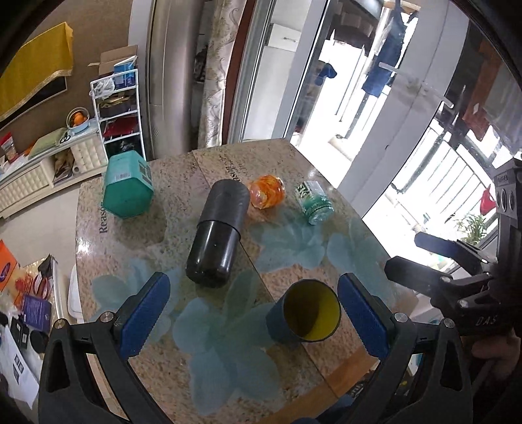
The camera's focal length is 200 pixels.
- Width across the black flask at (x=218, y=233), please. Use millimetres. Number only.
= 70
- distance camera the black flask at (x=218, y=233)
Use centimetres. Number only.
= 29.2
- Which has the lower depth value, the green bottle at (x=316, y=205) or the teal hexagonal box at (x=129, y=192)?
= teal hexagonal box
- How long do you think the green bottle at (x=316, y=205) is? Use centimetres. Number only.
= 9.5
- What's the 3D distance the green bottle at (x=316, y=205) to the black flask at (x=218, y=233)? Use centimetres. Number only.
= 20.9
